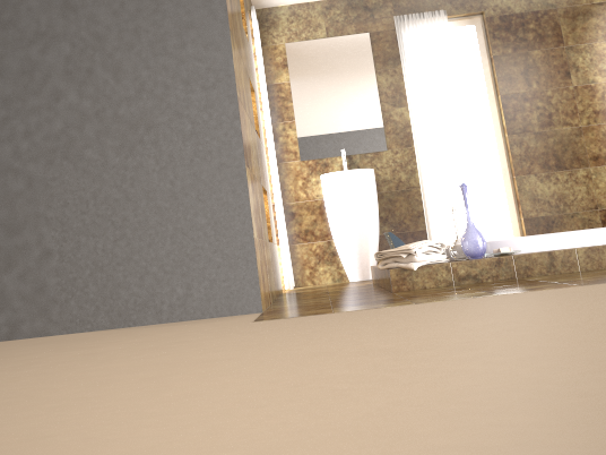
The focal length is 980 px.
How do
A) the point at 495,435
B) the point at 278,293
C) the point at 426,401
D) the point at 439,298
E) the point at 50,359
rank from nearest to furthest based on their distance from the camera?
the point at 495,435 → the point at 426,401 → the point at 50,359 → the point at 439,298 → the point at 278,293

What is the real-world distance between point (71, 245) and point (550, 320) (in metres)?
2.85

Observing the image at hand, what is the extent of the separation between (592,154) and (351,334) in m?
6.27

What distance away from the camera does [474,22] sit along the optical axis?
8.89 metres

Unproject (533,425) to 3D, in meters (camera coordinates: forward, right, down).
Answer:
(1.31, 0.28, 0.23)

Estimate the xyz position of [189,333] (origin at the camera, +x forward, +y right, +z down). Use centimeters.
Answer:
(394, -44, 40)

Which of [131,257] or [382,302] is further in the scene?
[131,257]

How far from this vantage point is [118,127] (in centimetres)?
497

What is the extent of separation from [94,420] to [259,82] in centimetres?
702

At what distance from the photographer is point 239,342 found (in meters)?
3.19

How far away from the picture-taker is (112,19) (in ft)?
16.4

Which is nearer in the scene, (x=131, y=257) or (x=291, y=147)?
(x=131, y=257)

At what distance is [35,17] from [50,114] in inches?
21.0

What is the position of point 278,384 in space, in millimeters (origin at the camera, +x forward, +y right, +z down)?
(1996, -50, 292)

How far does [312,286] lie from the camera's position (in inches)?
330

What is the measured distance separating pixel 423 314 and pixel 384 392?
185 centimetres

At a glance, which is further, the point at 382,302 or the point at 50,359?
the point at 382,302

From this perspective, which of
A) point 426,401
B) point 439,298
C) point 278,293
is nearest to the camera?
point 426,401

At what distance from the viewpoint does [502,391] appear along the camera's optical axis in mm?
1608

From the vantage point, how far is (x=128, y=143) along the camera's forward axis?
497 centimetres

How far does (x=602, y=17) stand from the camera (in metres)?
8.78

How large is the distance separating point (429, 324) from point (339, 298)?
8.20 ft

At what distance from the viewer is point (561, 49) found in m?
8.77
